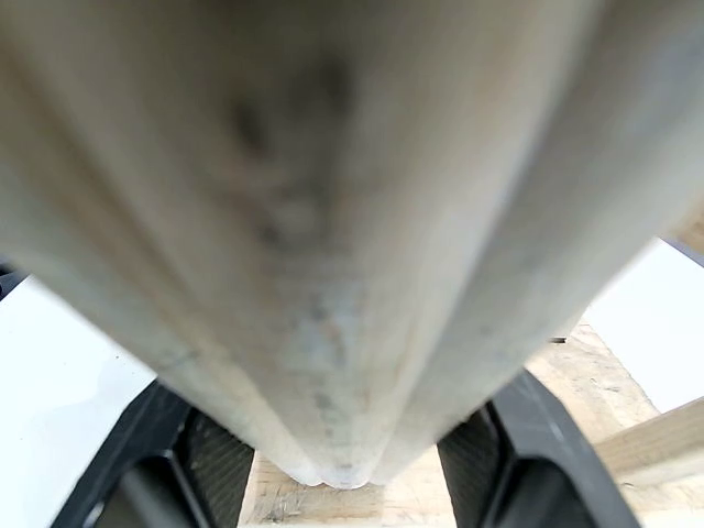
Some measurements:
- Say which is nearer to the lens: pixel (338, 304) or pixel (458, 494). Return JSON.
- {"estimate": "pixel (338, 304)"}
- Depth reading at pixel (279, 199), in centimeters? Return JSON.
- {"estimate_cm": 3.4}
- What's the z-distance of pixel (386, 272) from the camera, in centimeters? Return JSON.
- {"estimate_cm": 4.0}
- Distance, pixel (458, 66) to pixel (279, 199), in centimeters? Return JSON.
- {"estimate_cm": 2.0}
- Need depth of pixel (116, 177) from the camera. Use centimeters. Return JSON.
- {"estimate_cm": 3.4}
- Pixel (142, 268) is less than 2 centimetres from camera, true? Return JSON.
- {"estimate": false}
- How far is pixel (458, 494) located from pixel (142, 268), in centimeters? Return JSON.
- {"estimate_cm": 7.4}
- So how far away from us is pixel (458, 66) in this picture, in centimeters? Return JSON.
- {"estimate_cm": 2.9}
